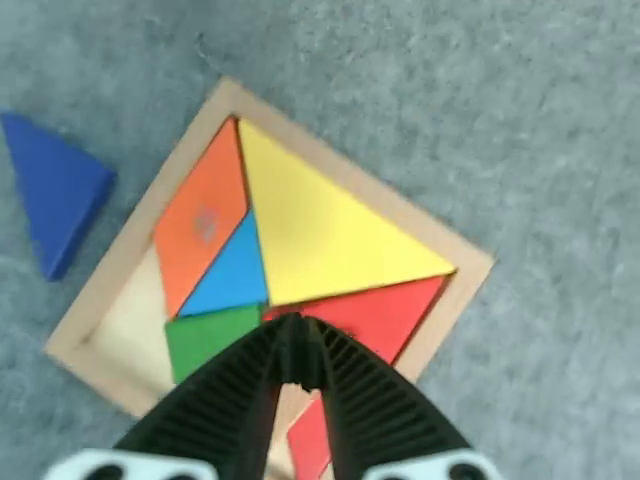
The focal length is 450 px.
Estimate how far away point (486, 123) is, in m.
0.175
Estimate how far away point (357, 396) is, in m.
0.094
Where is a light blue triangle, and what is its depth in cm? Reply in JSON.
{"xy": [229, 284], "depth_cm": 16.6}
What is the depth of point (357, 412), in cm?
9.0
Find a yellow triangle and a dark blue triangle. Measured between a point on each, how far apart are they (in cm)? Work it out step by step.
Yellow triangle: at (321, 235), depth: about 16.6 cm
Dark blue triangle: at (55, 191), depth: about 17.0 cm
Offset in the image plane: about 10.1 cm
Depth offset = 17.0 - 16.6 = 0.4 cm
Total distance = sqrt(offset in the image plane^2 + depth offset^2) = sqrt(10.1^2 + 0.4^2) = 10.1 cm
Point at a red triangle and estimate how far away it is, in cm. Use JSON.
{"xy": [379, 310], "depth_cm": 16.5}
